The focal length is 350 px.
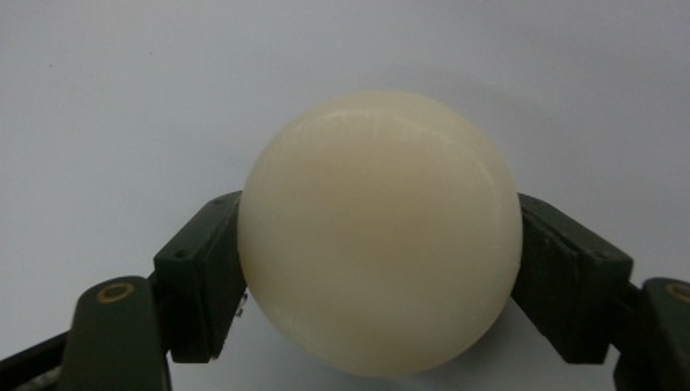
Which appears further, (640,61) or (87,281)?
(87,281)

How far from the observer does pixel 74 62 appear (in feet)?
0.437

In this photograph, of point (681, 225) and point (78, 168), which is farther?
point (78, 168)

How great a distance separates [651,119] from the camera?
3.70 inches

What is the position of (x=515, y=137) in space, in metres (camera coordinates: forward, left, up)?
(0.101, -0.049, 0.017)

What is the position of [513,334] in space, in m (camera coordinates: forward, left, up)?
(0.101, -0.049, -0.040)

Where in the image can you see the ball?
[378, 233]

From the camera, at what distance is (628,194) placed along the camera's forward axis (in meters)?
0.095

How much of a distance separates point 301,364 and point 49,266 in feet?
0.347

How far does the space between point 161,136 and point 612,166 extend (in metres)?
0.142

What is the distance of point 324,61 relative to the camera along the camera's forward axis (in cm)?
11.3

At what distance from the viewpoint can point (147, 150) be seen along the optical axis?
12.6 centimetres

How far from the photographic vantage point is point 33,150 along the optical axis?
13.7 cm

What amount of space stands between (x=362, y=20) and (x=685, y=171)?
99 millimetres

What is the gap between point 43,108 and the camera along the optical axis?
13.6 cm

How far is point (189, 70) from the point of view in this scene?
0.123 m

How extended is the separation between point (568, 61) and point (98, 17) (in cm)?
16.1
